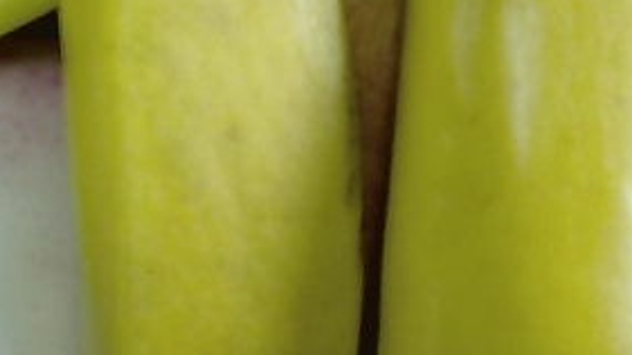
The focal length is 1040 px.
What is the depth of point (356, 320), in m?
0.14
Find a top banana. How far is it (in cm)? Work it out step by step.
Location: (205, 41)
Edges: (66, 50), (345, 53)
Size in pixels = sqrt((345 - 66)^2 + (53 - 50)^2) = 279 px
Actual size: about 3.4 cm
Distance from the camera = focal length * actual size / size in pixels = 1040 * 3.4 / 279 = 12.7 cm
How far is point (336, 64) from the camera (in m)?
0.13
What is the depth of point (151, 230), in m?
0.12
